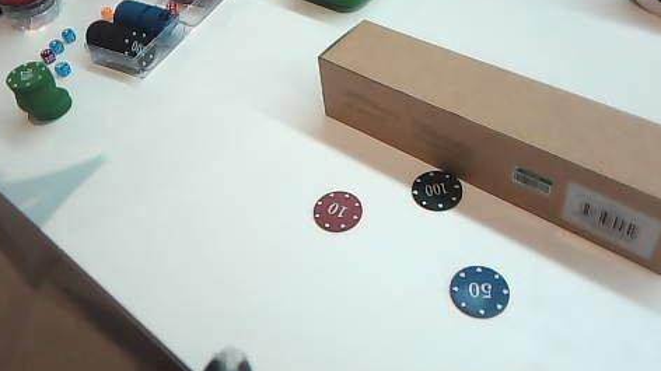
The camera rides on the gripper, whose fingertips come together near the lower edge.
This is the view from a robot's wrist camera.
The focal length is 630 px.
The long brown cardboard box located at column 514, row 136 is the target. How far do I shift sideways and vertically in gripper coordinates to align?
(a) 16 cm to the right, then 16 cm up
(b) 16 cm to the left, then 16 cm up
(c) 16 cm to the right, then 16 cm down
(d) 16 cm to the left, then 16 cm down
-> c
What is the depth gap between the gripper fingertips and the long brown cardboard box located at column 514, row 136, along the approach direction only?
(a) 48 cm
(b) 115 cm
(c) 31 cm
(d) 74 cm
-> c
